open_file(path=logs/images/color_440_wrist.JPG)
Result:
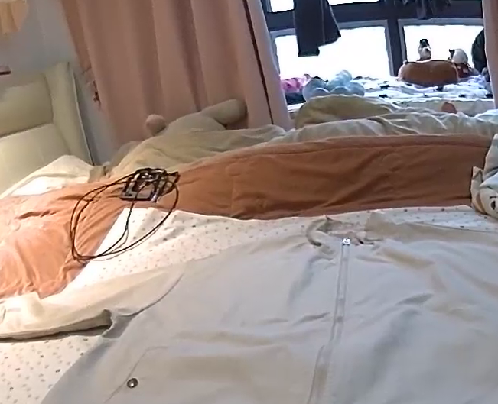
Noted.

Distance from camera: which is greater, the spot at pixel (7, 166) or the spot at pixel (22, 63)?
spot at pixel (22, 63)

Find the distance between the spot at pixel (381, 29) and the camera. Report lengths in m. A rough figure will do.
2.7

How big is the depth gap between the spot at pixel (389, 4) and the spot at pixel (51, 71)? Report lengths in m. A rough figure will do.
0.6

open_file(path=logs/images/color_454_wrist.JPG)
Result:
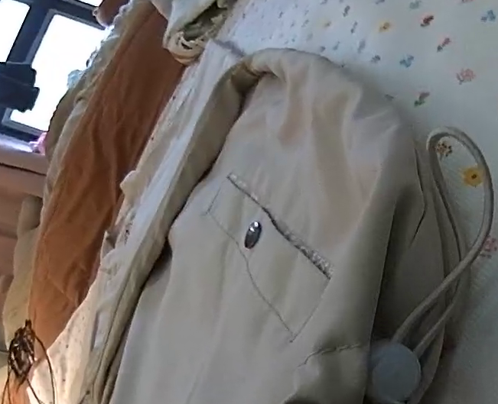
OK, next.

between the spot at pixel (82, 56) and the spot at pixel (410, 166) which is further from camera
spot at pixel (82, 56)

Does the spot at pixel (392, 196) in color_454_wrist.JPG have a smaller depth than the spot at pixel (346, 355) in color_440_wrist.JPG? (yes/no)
Yes

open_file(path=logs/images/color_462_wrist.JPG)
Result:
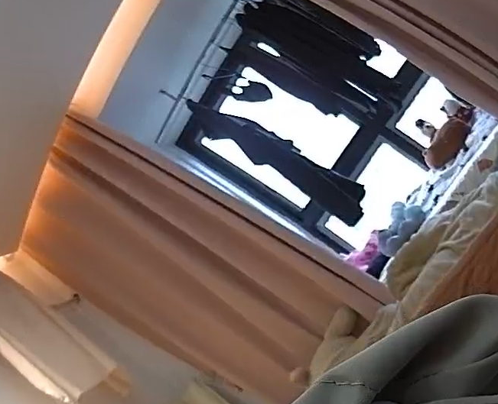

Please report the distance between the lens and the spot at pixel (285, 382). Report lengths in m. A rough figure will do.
2.1

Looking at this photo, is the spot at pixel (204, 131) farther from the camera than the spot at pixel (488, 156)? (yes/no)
Yes

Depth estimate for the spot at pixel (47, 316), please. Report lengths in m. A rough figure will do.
2.0

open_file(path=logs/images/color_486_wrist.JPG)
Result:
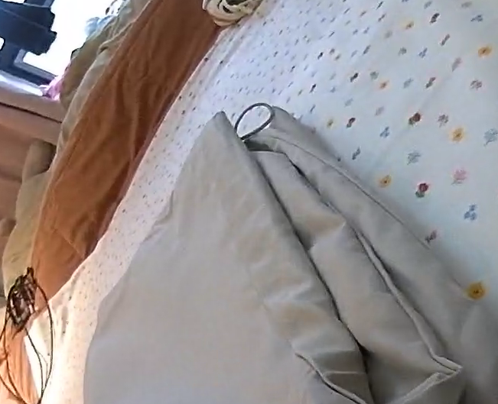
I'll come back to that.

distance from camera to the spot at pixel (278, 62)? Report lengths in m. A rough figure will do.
0.5

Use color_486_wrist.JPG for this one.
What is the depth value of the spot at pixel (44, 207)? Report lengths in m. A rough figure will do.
1.1

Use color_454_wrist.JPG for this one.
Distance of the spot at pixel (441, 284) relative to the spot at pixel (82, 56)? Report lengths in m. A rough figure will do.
2.7

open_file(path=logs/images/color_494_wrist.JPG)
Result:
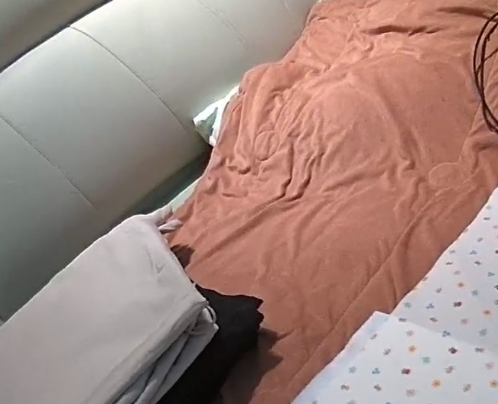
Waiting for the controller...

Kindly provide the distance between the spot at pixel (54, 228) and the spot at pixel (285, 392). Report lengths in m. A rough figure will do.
0.6

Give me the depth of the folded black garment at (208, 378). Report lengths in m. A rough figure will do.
0.4

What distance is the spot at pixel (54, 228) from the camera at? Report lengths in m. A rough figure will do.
0.8

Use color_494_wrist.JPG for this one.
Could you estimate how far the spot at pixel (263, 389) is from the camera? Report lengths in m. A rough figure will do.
0.4

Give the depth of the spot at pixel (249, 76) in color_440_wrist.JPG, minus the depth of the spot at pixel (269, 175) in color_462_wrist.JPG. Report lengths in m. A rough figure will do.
-1.0

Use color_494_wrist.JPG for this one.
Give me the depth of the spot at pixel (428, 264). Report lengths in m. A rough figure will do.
0.5

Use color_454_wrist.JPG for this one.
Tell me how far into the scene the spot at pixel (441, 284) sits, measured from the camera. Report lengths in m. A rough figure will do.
0.1

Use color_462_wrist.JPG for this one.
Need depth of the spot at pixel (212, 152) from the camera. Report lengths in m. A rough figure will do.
3.0

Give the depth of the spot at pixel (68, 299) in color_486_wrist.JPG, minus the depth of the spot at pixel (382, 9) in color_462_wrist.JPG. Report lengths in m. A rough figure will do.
-0.7

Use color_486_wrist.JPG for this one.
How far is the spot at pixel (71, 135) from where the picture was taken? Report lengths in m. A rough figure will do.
1.0

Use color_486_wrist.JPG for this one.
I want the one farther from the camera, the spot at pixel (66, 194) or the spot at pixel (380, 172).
spot at pixel (66, 194)

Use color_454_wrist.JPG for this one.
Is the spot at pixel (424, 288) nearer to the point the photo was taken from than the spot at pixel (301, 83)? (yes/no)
Yes

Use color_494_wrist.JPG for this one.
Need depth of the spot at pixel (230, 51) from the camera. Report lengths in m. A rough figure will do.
0.9

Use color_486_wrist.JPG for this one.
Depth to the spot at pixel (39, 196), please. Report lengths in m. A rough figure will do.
1.5

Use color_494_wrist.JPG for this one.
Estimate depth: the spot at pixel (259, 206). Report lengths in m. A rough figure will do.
0.7

